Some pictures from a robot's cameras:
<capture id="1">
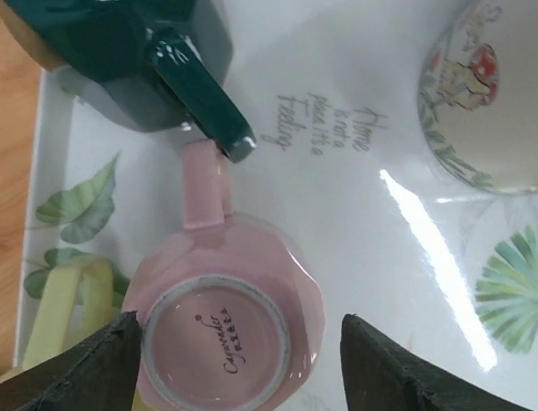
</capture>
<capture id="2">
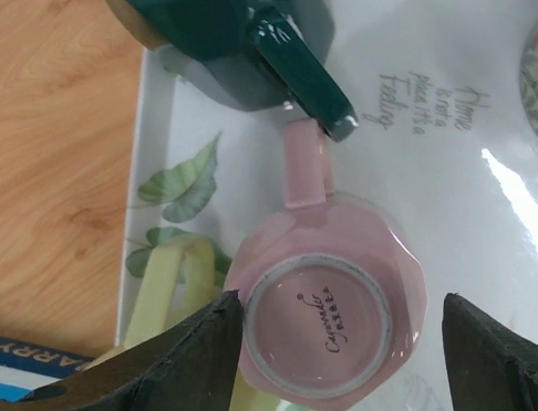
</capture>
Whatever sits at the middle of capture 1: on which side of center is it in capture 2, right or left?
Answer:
Right
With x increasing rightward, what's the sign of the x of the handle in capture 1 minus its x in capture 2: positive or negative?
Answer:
Negative
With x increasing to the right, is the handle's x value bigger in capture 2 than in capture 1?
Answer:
Yes
